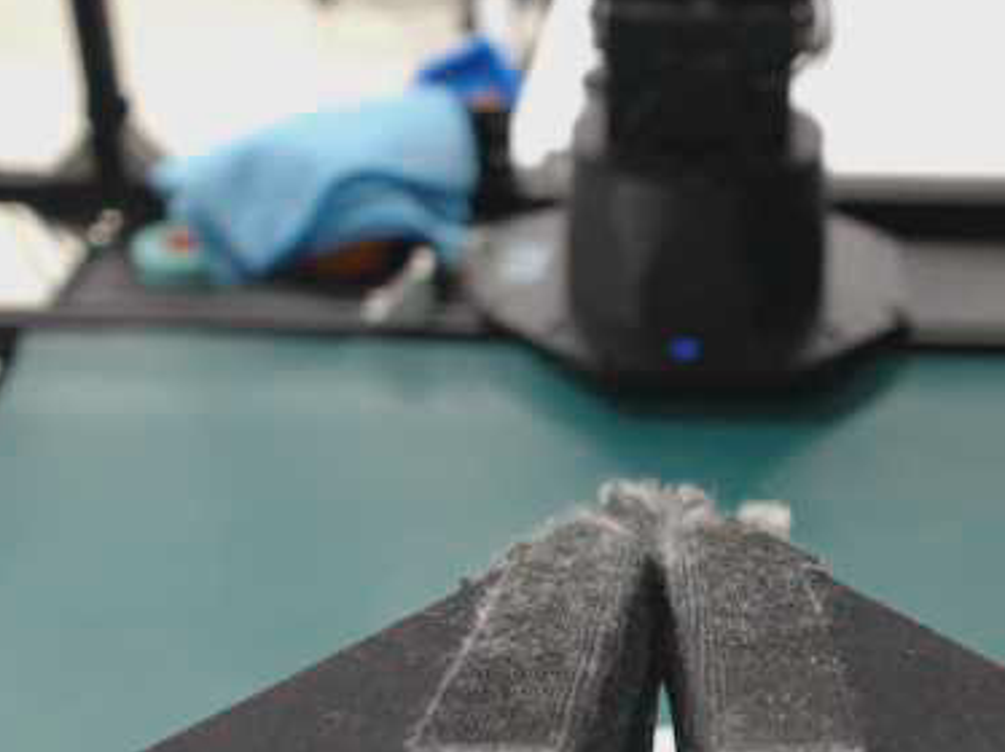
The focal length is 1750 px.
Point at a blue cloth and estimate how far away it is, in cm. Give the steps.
Position in the image: (313, 186)
Opposite edges: (194, 232), (476, 165)
Apparent size = √((476 - 194)² + (232 - 165)²) = 290 px
Real size ≈ 15.5 cm
Distance from the camera = focal length · real size / apparent size = 1750 · 15.5 / 290 = 93.5 cm
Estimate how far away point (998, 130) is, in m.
1.121
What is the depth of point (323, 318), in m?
0.847
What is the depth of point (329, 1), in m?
3.611
